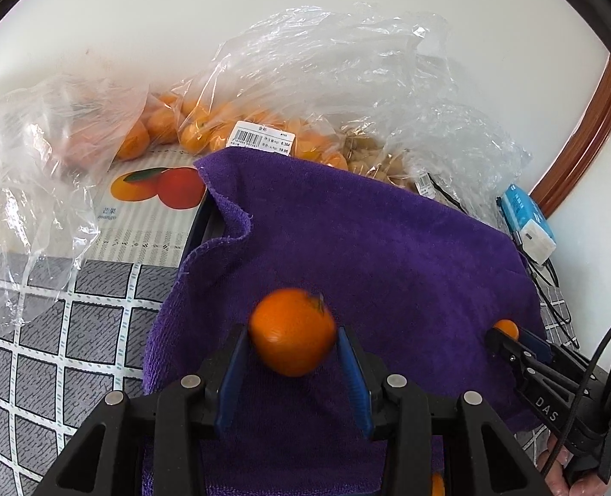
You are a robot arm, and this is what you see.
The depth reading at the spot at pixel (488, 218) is 33 cm.
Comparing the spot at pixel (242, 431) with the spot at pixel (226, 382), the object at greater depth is the spot at pixel (242, 431).
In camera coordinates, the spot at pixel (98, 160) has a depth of 12 cm.
